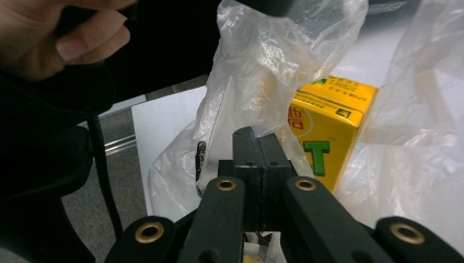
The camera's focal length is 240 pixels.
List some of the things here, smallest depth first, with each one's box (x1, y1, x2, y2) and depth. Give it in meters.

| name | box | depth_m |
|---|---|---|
| yellow box | [288, 76, 378, 192] | 0.132 |
| clear plastic bag | [335, 0, 464, 254] | 0.222 |

